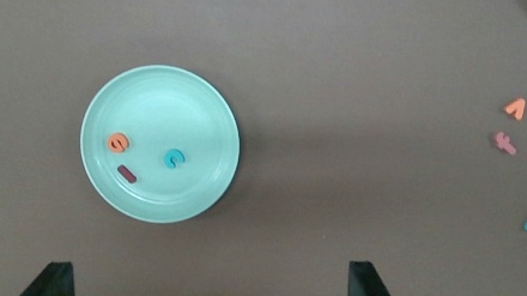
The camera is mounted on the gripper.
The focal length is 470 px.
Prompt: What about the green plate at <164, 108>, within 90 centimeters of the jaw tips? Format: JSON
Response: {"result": true}

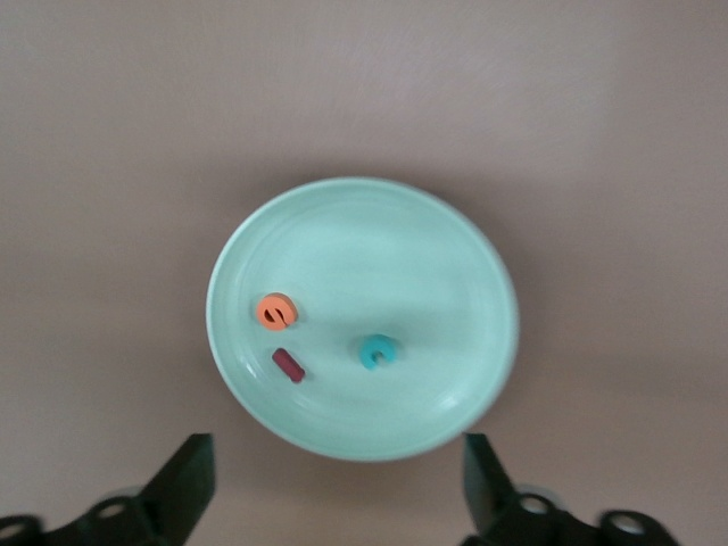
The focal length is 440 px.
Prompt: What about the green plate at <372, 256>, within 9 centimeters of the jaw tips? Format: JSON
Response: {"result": false}

